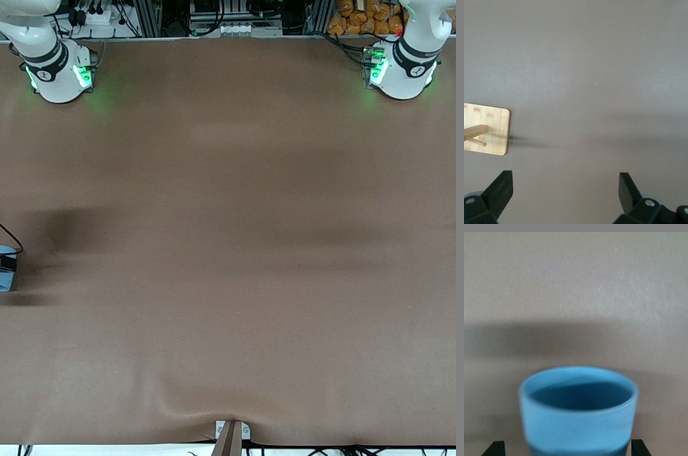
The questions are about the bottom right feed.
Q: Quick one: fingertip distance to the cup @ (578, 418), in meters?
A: It's 0.060 meters.
